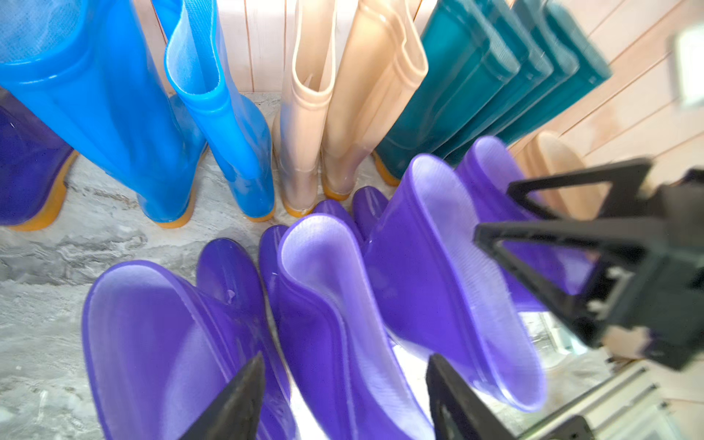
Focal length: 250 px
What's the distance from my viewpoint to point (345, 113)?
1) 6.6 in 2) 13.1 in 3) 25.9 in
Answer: 2) 13.1 in
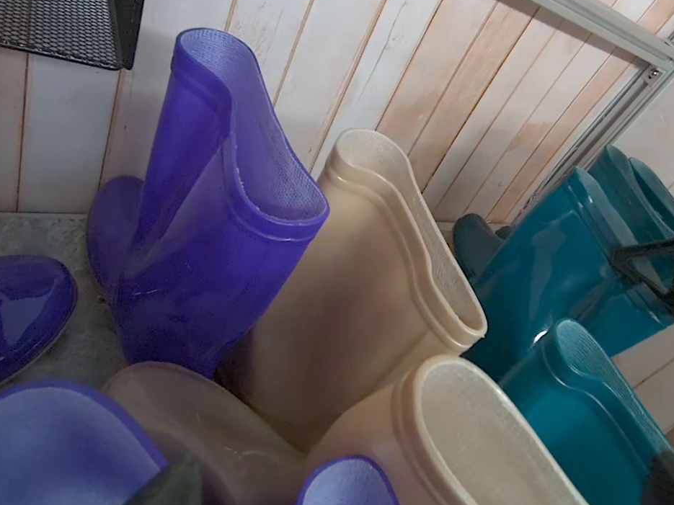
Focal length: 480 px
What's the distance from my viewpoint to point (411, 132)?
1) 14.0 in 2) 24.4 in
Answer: 2) 24.4 in
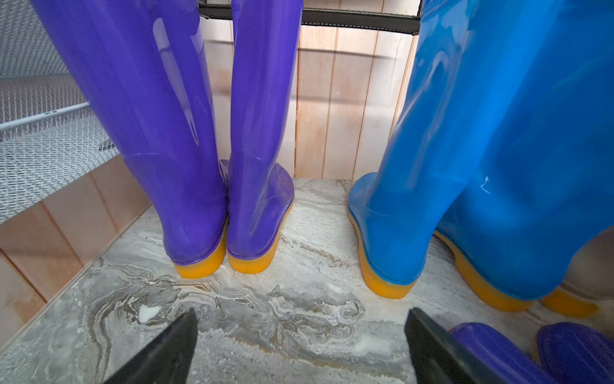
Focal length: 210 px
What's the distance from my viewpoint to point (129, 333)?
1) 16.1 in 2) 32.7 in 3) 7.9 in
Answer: 3) 7.9 in
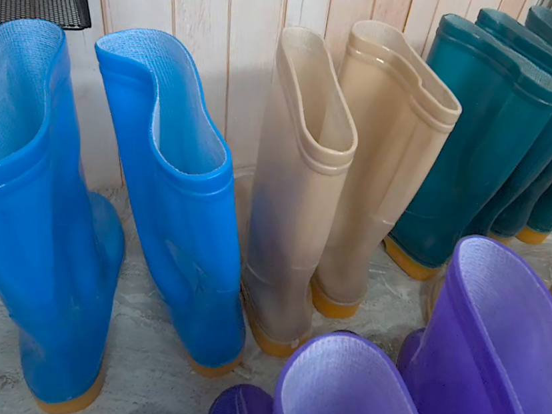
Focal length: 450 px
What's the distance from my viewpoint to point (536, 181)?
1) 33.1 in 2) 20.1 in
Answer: 2) 20.1 in
